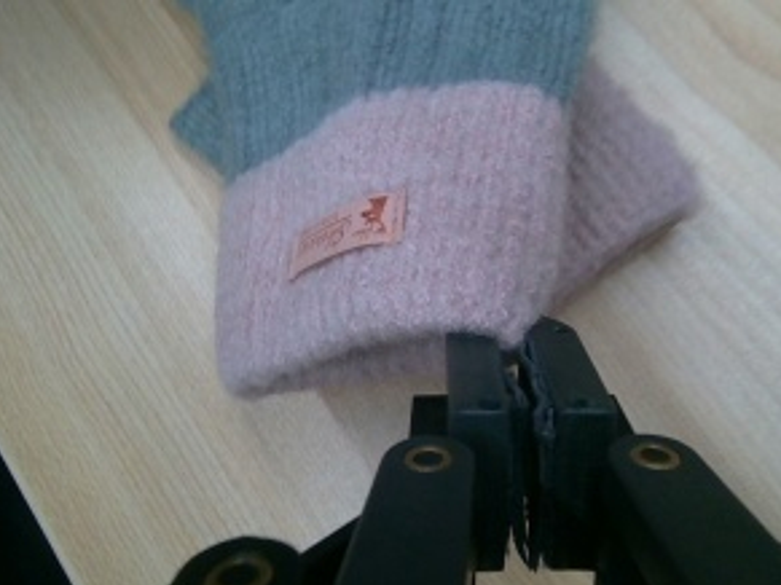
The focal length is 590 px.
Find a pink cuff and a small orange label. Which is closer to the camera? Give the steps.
Pink cuff: at (428, 253), depth ≈ 10.2 cm
Small orange label: at (347, 232), depth ≈ 12.4 cm
Compare the depths: 10.2 < 12.4
Closer: pink cuff
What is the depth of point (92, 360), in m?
0.161
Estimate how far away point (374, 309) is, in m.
0.100
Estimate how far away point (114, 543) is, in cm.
15.2
